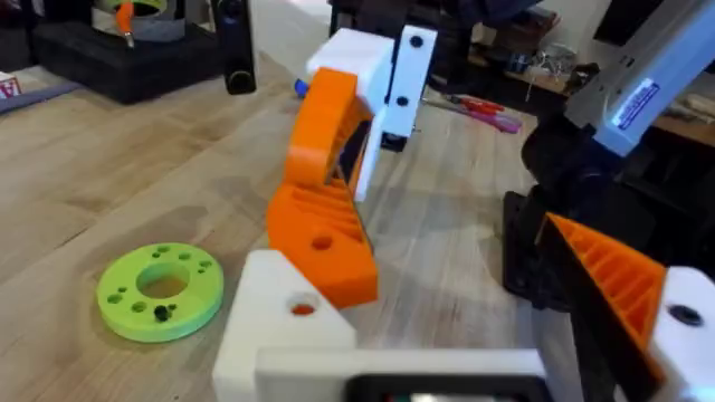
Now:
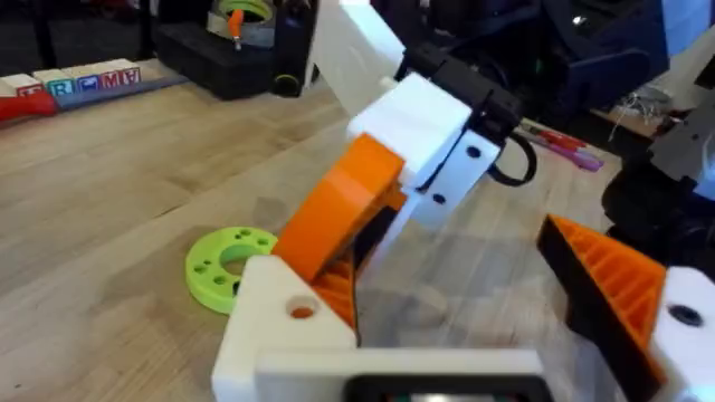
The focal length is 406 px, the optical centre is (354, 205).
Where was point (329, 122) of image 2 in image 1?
[248, 115]
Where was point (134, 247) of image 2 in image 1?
[33, 286]
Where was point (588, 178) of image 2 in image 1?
[509, 140]
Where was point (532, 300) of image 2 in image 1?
[470, 269]
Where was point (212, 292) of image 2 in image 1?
[133, 321]
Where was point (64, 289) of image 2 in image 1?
out of view
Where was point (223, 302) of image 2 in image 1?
[148, 330]
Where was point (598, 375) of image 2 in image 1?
[537, 331]
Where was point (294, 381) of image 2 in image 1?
on the gripper
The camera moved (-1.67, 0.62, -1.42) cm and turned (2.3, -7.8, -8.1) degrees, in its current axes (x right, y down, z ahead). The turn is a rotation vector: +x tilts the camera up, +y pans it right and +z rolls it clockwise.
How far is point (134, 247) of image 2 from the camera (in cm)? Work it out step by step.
In image 1: (33, 286)
Lens distortion: small
With the camera's turn undone = (33, 286) rotated by (-2.3, 7.8, 8.1) degrees = (105, 256)
Parallax in x = 105 - 134 = -29 px
Pixels from centre = 105 - 354 = -249 px
Depth = (focal length × move right - pixels from centre × move ahead) / parallax = (406 × (-1.67) - (-249) × (-1.42)) / (-29) = (-678.02 - 353.58) / (-29) = -1031.6 / (-29) = 35.6 cm
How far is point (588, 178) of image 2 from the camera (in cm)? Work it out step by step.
In image 1: (509, 140)
Lens distortion: small
With the camera's turn undone = (509, 140) rotated by (-2.3, 7.8, 8.1) degrees = (582, 181)
Parallax in x = 582 - 588 = -6 px, too small to triangulate
Depth by eye ≈ 71.9 cm
